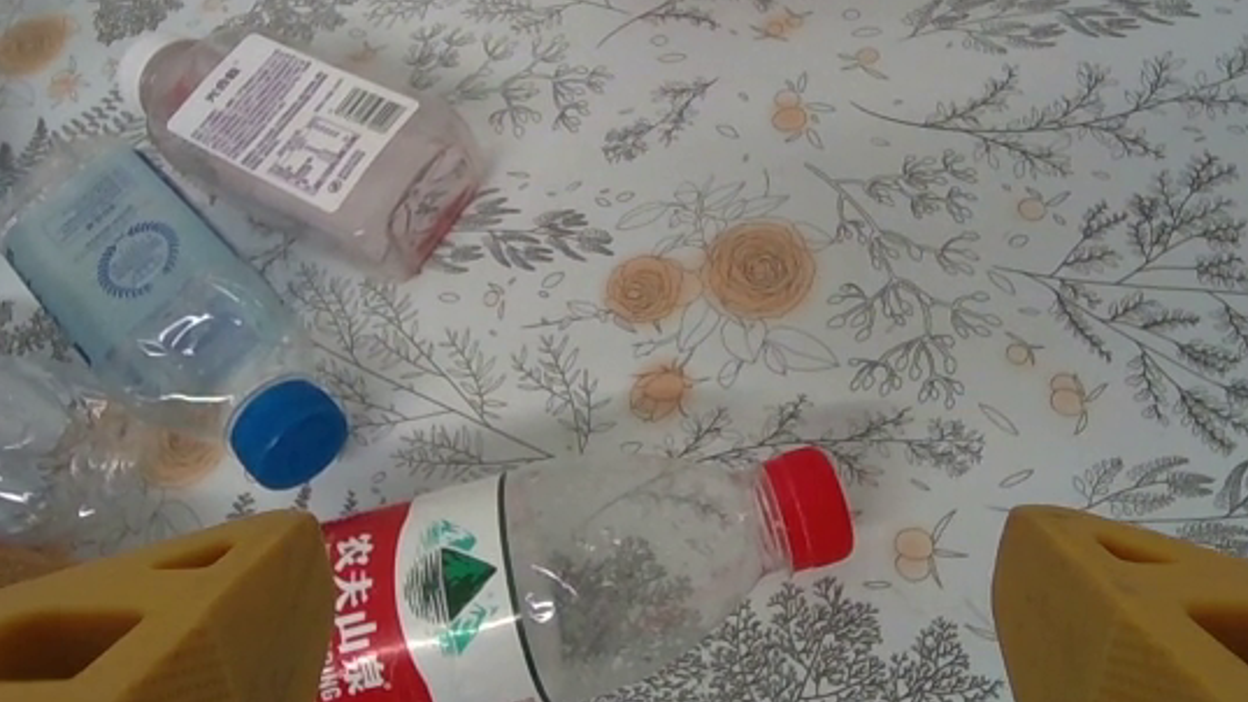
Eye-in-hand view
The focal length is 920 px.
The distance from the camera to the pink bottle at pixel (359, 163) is 0.324 m.
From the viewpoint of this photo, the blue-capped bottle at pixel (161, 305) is 0.294 m away.
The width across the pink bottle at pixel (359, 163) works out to 0.065 m.
